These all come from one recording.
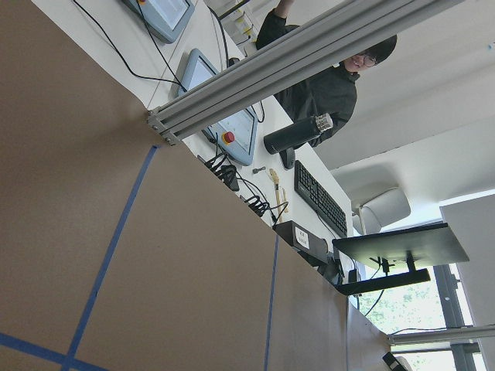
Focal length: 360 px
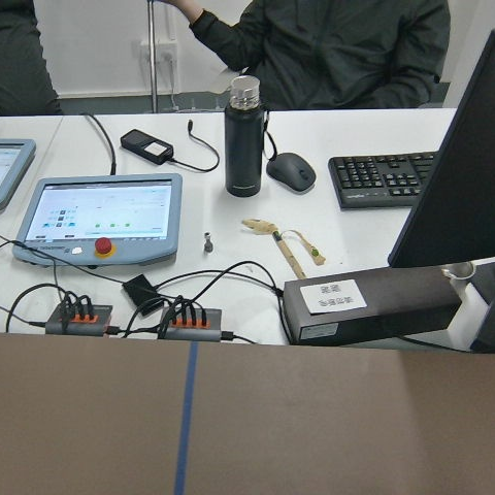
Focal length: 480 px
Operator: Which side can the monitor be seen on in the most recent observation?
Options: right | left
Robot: right
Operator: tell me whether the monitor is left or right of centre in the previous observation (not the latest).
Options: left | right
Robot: left
